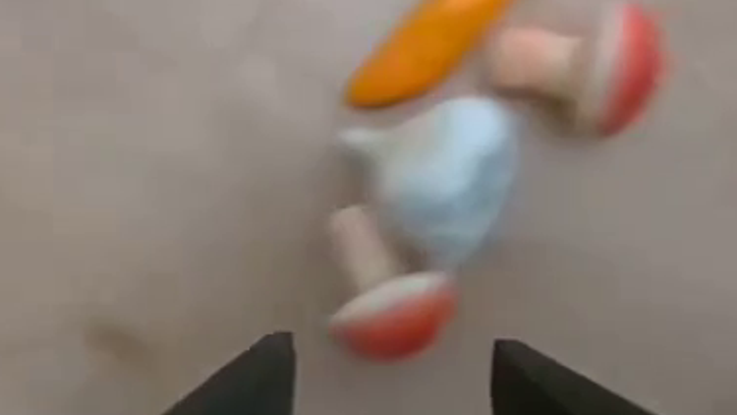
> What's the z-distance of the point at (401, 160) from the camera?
Estimated at 13.0 centimetres.
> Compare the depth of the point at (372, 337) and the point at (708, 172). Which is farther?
The point at (708, 172), it's more distant.
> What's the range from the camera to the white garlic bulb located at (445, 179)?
The white garlic bulb located at (445, 179) sits about 12.5 centimetres away.
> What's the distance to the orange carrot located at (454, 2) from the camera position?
It's about 14.3 centimetres away.
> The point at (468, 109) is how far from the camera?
About 12.9 centimetres from the camera.
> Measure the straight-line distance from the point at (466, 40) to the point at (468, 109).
Straight line: 2.6 centimetres.
